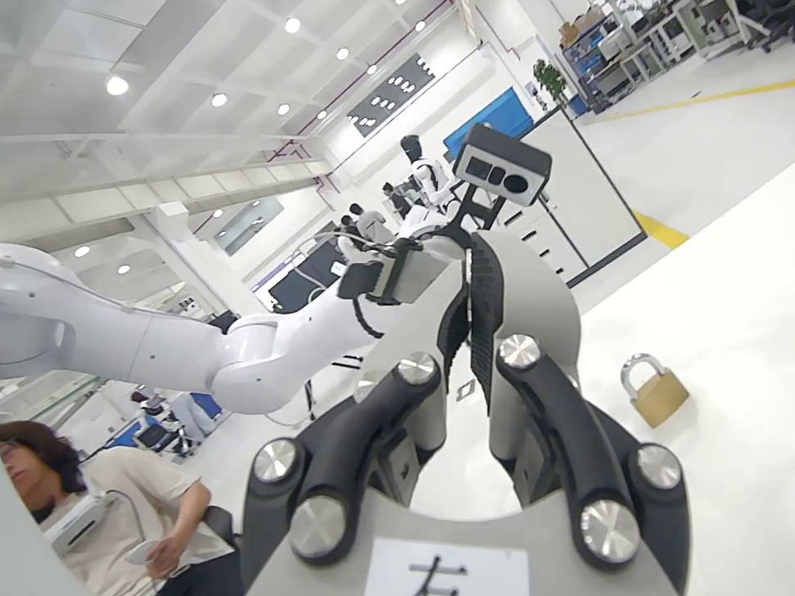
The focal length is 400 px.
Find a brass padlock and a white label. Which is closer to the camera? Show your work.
Brass padlock: pixel (661, 395), depth ≈ 32.5 cm
White label: pixel (426, 592), depth ≈ 4.9 cm
Compare the depths: 4.9 < 32.5
Answer: white label
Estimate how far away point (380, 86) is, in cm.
614.7
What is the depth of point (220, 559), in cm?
102.7
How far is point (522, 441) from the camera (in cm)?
8.6
